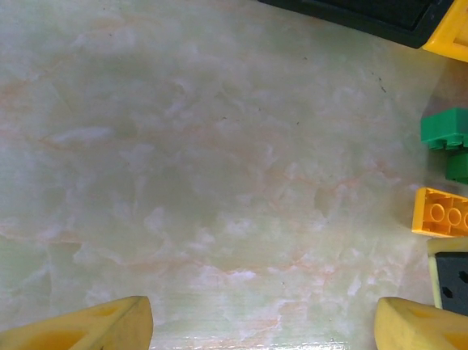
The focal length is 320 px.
For the fingers to line up with the yellow lego at pixel 443,214, the hand should shift 13.0 cm to the right.
